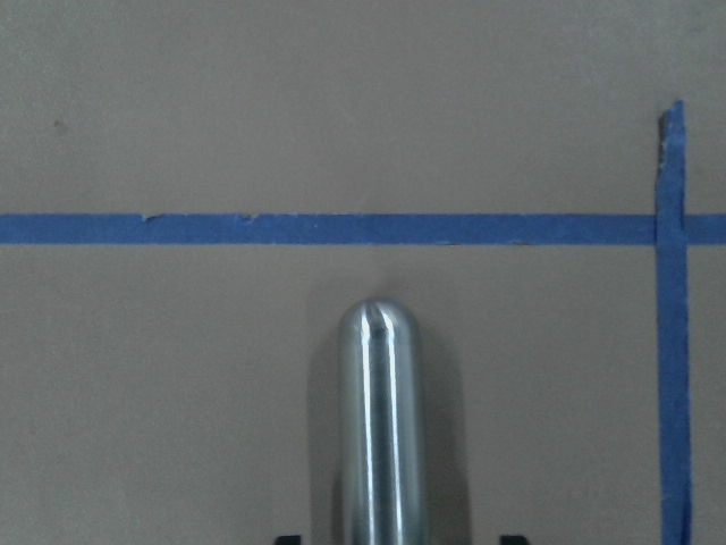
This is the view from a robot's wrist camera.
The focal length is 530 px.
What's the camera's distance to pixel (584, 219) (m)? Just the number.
0.167

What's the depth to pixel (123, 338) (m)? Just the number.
0.167

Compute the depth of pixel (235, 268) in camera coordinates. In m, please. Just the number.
0.167

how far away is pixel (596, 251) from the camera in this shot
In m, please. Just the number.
0.167

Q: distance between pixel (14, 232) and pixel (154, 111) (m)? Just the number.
0.059

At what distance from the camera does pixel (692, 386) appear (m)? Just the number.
0.165

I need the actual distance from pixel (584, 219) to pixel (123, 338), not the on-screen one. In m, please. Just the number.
0.151

